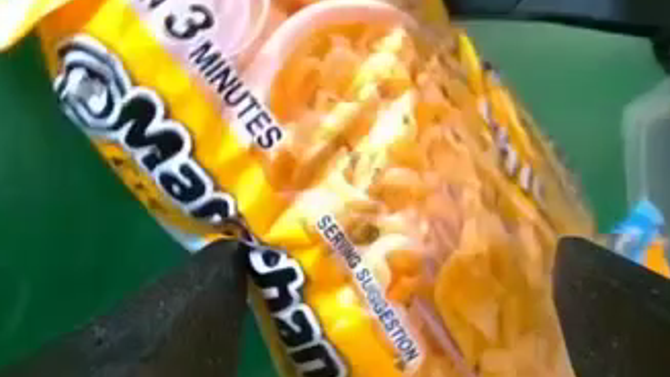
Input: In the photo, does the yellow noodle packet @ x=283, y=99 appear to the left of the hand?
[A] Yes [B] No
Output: A
